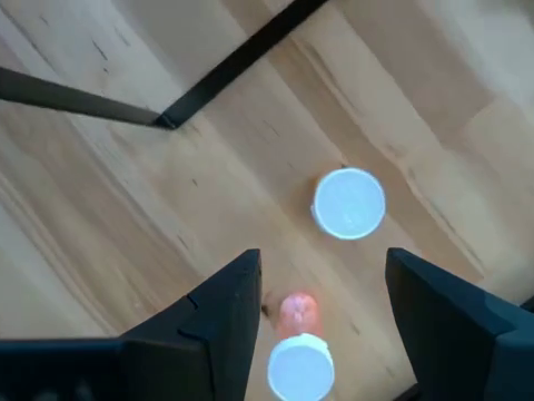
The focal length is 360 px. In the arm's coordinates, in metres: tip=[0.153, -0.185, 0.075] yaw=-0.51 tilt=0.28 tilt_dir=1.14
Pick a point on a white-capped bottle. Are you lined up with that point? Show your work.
White-capped bottle: at (349, 205)
Going straight down, the gripper lands at: (317, 222)
Error right in the image ≈ 0.010 m
Error up in the image ≈ 0.015 m
Image right, in the arm's axes = (cos(yaw), sin(yaw)) = (cos(-0.51), sin(-0.51)) = (0.873, -0.488)
Image up, in the arm's axes = (-sin(yaw), cos(yaw)) = (0.488, 0.873)
Move = error right * image right + error up * image up = 0.010 * (0.873, -0.488) + 0.015 * (0.488, 0.873) = (0.016, 0.008) m
Goal = tip + move = (0.153, -0.185) + (0.016, 0.008) = (0.169, -0.177) m
Distance to move = sqrt(0.016^2 + 0.008^2) = 0.018 m
Lined up (within 0.02 m)? 0.018 < 0.02, so yes
